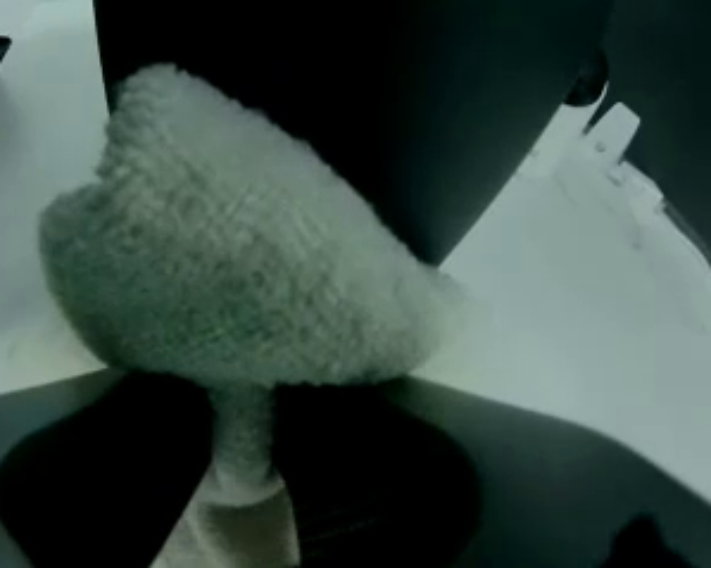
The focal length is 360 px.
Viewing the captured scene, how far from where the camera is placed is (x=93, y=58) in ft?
0.703

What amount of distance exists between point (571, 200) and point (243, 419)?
312mm

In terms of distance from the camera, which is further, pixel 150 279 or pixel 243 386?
pixel 243 386

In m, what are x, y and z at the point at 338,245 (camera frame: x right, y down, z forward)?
(-0.004, -0.009, 0.084)

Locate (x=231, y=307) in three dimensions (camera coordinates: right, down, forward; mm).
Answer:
(-28, 6, 81)

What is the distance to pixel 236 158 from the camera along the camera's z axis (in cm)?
7.0

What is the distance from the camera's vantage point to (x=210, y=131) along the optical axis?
0.066 meters

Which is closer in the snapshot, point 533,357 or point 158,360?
point 158,360

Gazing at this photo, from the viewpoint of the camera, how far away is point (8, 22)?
751mm

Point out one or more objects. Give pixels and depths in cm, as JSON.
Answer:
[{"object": "cloth", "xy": [236, 260], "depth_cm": 7.6}]

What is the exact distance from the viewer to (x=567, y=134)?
29.1 cm

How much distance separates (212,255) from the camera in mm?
74

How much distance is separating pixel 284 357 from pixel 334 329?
0.014 metres

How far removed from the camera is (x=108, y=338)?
8.1 cm

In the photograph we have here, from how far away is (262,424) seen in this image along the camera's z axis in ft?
0.346

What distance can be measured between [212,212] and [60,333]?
108 mm

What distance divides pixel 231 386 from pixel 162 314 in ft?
0.092

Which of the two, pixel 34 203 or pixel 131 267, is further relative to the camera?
pixel 34 203
